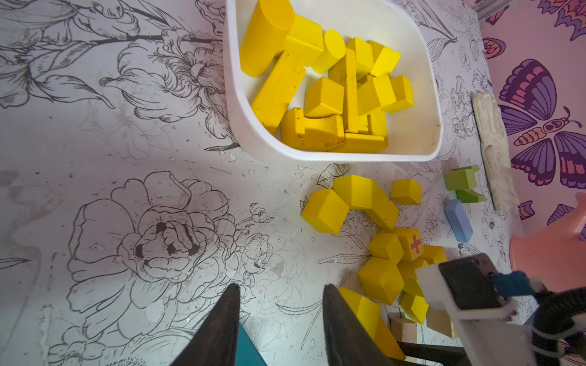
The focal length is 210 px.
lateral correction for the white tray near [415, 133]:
Right
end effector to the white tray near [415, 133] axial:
184 mm
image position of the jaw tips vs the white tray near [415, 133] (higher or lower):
Lower
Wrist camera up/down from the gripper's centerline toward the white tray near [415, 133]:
Up
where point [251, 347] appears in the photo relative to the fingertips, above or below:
Below
